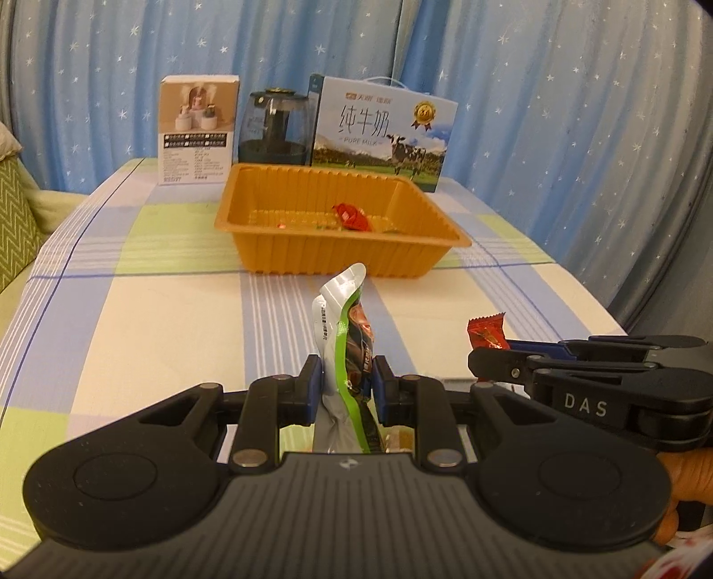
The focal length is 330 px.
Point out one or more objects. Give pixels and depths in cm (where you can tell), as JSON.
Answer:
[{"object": "white box", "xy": [198, 128], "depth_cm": 46.4}, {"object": "orange tray", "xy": [312, 258], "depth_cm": 33.9}, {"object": "milk carton box", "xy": [383, 133], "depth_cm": 56.6}, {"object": "dark glass jar", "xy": [274, 128]}]

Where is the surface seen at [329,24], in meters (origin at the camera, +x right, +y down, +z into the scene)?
(-0.045, -0.659, 0.664)

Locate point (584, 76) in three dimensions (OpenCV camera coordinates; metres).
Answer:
(0.653, -0.566, 0.607)

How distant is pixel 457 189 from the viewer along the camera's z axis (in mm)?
734

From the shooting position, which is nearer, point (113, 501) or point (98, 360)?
point (113, 501)

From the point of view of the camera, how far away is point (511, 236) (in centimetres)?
56.7

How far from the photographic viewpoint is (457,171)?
84.1 centimetres

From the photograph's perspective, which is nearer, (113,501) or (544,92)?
(113,501)

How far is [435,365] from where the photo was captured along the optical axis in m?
0.292

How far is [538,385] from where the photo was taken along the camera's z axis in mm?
124

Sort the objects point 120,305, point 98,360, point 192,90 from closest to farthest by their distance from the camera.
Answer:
point 98,360
point 120,305
point 192,90

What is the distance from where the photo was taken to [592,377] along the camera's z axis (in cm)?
10.4

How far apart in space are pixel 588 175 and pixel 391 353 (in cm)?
102.2

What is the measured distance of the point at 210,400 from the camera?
0.083 meters

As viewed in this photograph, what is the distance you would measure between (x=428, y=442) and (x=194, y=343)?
24.6 centimetres

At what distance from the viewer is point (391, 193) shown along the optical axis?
0.500m

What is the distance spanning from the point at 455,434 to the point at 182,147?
0.564 metres

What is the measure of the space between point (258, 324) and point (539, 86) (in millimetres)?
907
